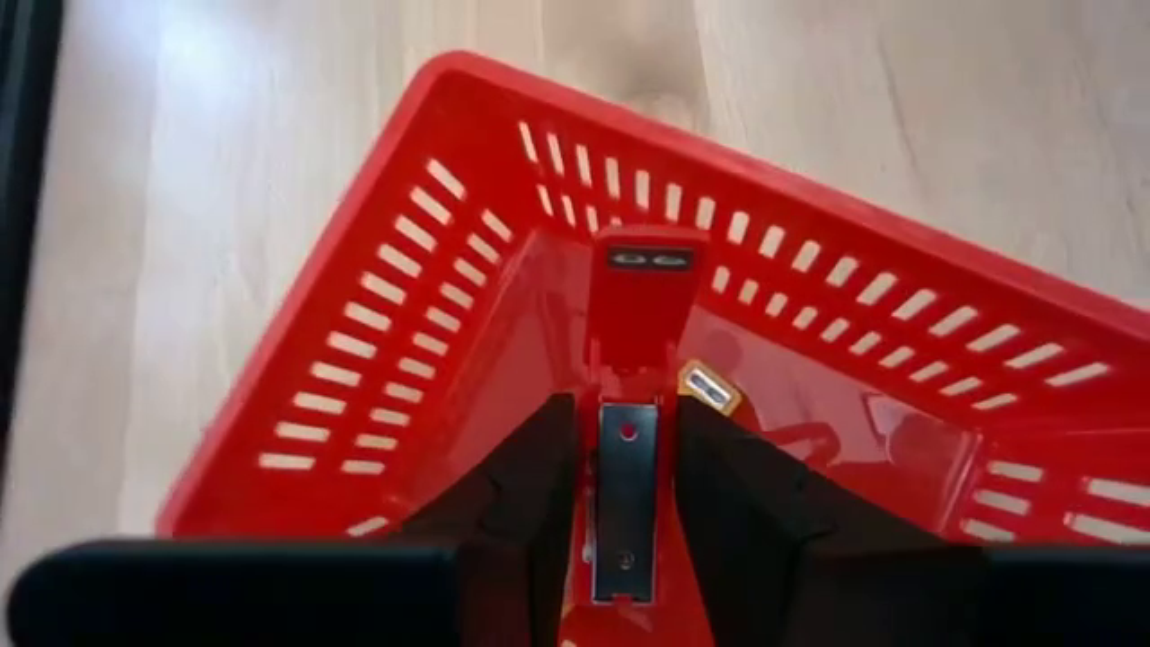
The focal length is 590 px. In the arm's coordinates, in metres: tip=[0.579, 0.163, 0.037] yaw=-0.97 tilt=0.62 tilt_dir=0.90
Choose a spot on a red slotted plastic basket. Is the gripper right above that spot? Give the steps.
Red slotted plastic basket: pixel (937, 369)
Spot straight below the gripper: (629, 422)
Offset right in the image ≈ 0.065 m
Offset up in the image ≈ 0.013 m
Image right, in the arm's axes = (cos(yaw), sin(yaw)) = (cos(-0.97), sin(-0.97)) = (0.565, -0.825)
Image up, in the arm's axes = (-sin(yaw), cos(yaw)) = (0.825, 0.565)
Move = offset right × image right + offset up × image up = 0.065 × (0.565, -0.825) + 0.013 × (0.825, 0.565) = (0.047, -0.046) m
New position = tip + move = (0.579, 0.163) + (0.047, -0.046) = (0.626, 0.117) m
Distance to move = √(0.047² + (-0.046)²) = 0.066 m
Lined up (within 0.02 m)? 0.066 ≥ 0.02, so no
